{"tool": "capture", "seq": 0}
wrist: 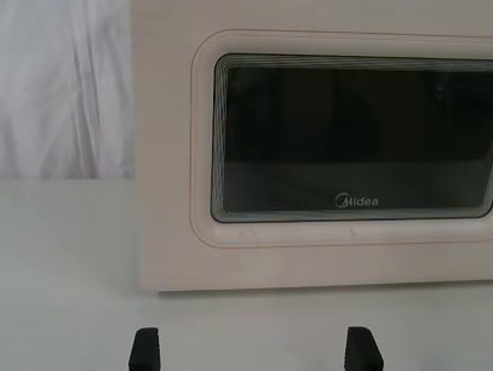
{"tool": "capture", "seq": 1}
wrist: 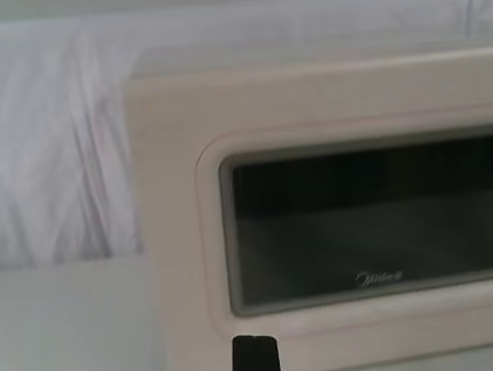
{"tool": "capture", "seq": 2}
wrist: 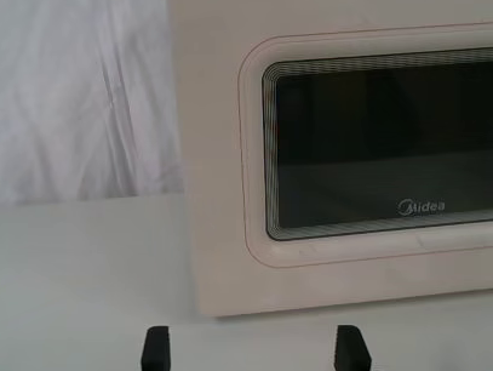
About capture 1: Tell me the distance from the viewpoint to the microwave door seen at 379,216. 35.1 centimeters
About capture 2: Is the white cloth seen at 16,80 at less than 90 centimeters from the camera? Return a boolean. True
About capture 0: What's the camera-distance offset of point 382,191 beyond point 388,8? 6.2 centimeters
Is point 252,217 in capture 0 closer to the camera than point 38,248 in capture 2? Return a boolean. True
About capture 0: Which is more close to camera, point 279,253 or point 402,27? Point 402,27
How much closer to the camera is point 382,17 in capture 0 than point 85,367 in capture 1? 11.1 centimeters
